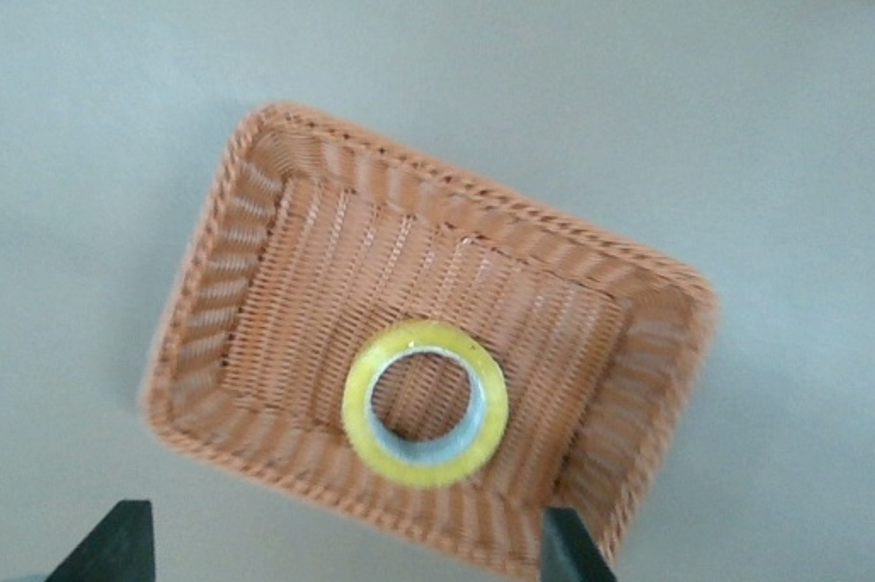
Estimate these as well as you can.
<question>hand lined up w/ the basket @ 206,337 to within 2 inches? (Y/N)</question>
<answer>N</answer>
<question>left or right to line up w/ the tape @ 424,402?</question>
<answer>Right, as far as I can tell.</answer>
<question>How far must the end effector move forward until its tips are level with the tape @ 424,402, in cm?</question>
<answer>About 34.0 centimetres.</answer>
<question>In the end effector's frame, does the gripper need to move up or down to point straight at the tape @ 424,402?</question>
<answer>You'd move down.</answer>
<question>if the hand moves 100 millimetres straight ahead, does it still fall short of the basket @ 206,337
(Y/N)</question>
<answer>Y</answer>
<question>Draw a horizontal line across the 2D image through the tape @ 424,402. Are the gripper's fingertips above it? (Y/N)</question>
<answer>N.</answer>
